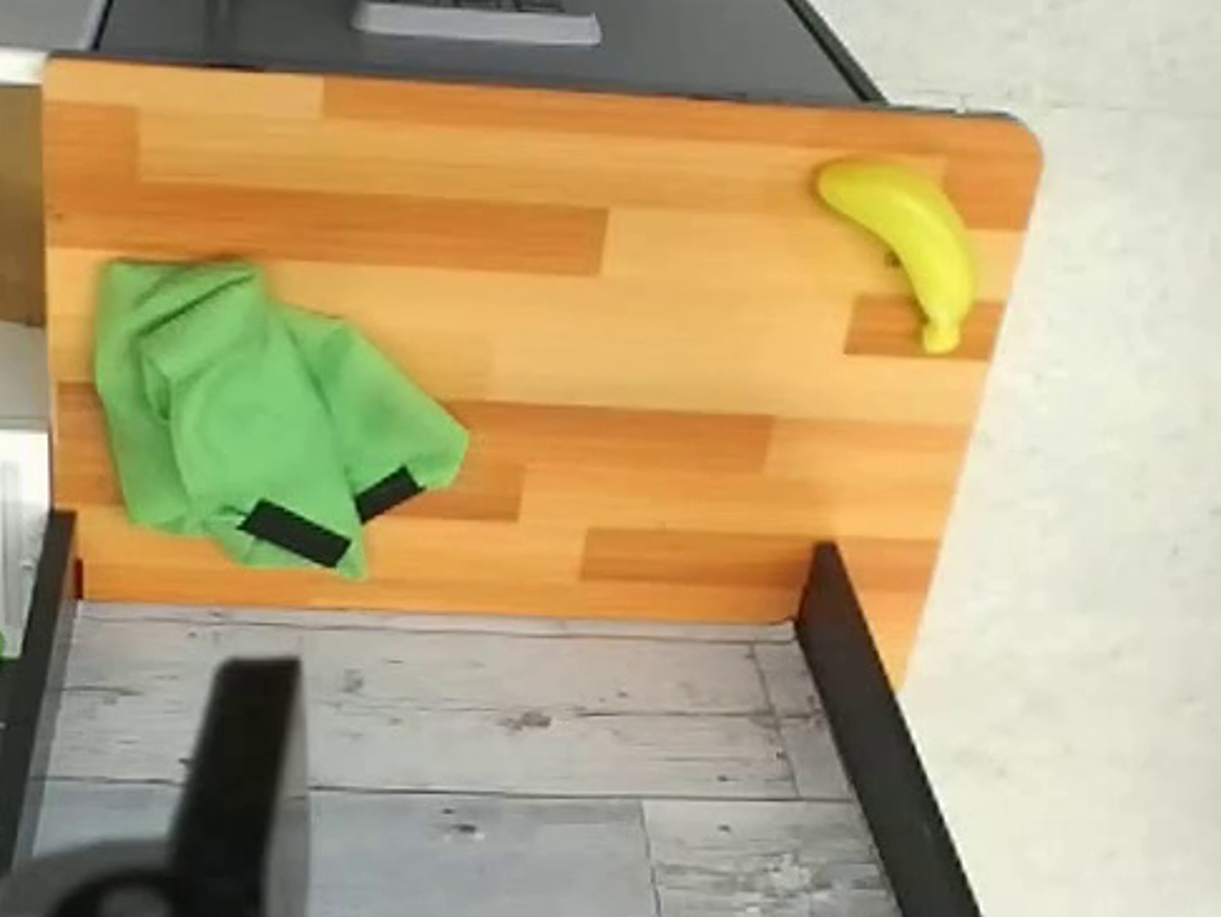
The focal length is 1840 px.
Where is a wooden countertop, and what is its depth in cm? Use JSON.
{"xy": [707, 262], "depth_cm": 73.1}
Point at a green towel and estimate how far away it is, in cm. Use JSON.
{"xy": [257, 410], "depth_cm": 70.7}
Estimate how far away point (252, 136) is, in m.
0.70
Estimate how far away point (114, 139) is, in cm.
69.7
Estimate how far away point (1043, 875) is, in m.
1.66
